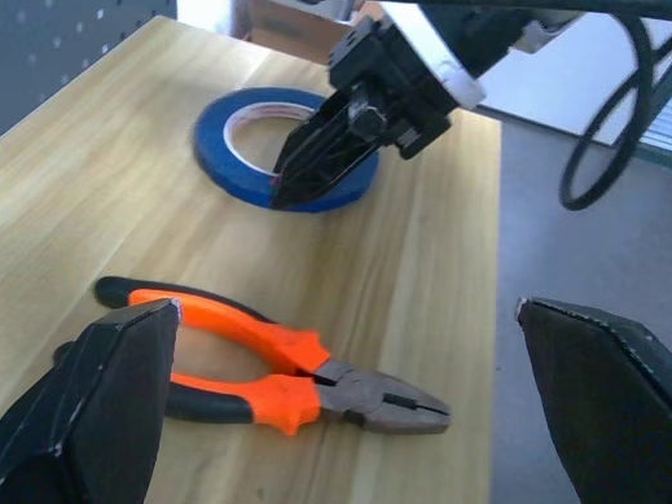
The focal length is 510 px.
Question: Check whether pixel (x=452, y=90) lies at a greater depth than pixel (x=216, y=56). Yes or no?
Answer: no

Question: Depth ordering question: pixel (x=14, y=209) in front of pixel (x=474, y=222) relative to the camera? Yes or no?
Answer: yes

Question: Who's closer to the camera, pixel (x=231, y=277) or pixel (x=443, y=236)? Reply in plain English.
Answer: Pixel (x=231, y=277), by the look of it.

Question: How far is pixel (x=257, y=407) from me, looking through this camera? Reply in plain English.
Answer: Maybe 19.1 centimeters.

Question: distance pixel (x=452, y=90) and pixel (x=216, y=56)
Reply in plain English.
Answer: The distance is about 23.9 centimeters.

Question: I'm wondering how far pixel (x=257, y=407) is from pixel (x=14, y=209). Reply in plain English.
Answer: 16.5 centimeters

